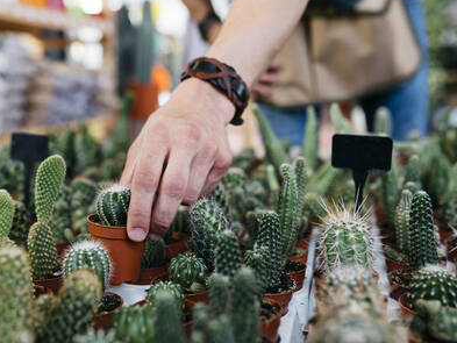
(1) What's the overall length of the terracotta pot seen at [118, 250]? Use metres. Leave out the unit.
Solution: 0.063
(2) Calculate the distance from the leather bracelet seen at [221, 83] to the terracotta pot seen at [118, 250]. Use metres. Leave out the unit.
Solution: 0.163
(3) So how far away from us is the terracotta pot seen at [118, 250] in this picture? Use metres. Leave out the unit.
Solution: 0.572
